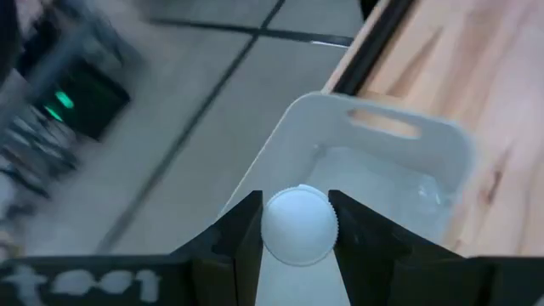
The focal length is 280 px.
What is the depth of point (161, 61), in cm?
236.8
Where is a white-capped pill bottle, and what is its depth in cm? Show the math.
Location: (297, 226)
Edge pixels: (299, 185), (299, 266)
Size in the image = 266 - 185 = 81 px
Physical size ≈ 2.6 cm
Distance from the camera = focal length · physical size / size in the image = 280 · 2.6 / 81 = 9.0 cm
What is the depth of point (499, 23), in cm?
28.3
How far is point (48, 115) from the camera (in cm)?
220.7
